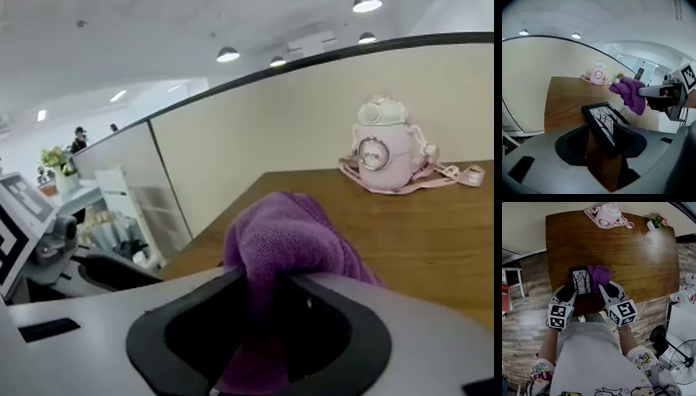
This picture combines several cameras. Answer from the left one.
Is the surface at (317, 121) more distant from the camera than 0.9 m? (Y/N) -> N
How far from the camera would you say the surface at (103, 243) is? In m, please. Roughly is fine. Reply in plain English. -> Approximately 0.83 m.
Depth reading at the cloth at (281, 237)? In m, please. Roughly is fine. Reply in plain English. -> 0.10 m, roughly.
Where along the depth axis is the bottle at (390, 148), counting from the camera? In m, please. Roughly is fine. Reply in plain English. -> Maybe 0.26 m.
